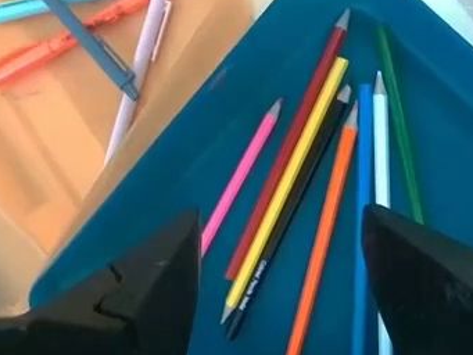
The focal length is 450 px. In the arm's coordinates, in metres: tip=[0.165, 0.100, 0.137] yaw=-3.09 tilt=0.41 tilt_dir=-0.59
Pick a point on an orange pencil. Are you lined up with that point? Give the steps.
Orange pencil: at (350, 129)
Spot straight below the gripper: (344, 149)
Offset right in the image ≈ 0.003 m
Offset up in the image ≈ 0.011 m
Image right, in the arm's axes = (cos(yaw), sin(yaw)) = (cos(-3.09), sin(-3.09)) = (-0.999, -0.052)
Image up, in the arm's axes = (-sin(yaw), cos(yaw)) = (0.052, -0.999)
Move = offset right × image right + offset up × image up = 0.003 × (-0.999, -0.052) + 0.011 × (0.052, -0.999) = (-0.002, -0.011) m
New position = tip + move = (0.165, 0.100) + (-0.002, -0.011) = (0.163, 0.089) m
Distance to move = √((-0.002)² + (-0.011)²) = 0.011 m
Lined up (within 0.02 m)? 0.011 < 0.02, so yes
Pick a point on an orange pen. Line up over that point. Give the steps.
Orange pen: at (20, 63)
Spot straight below the gripper: (344, 149)
Offset right in the image ≈ -0.225 m
Offset up in the image ≈ 0.051 m
Image right, in the arm's axes = (cos(yaw), sin(yaw)) = (cos(-3.09), sin(-3.09)) = (-0.999, -0.052)
Image up, in the arm's axes = (-sin(yaw), cos(yaw)) = (0.052, -0.999)
Move = offset right × image right + offset up × image up = -0.225 × (-0.999, -0.052) + 0.051 × (0.052, -0.999) = (0.227, -0.039) m
New position = tip + move = (0.165, 0.100) + (0.227, -0.039) = (0.392, 0.061) m
Distance to move = √(0.227² + (-0.039)²) = 0.230 m
Lined up already (within 0.02 m)? 0.230 ≥ 0.02, so no
